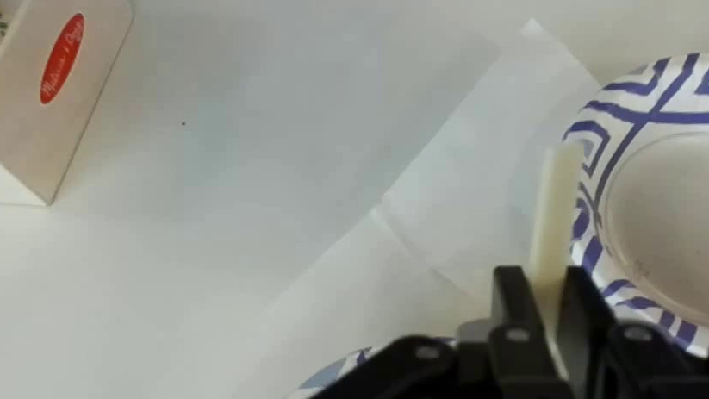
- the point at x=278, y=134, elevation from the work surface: 0.0cm
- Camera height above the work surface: 26.7cm
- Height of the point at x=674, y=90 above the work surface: 2.5cm
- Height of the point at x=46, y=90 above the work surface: 3.4cm
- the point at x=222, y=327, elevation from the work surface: 0.0cm
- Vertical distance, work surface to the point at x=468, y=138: 2.5cm
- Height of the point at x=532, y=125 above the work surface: 1.7cm
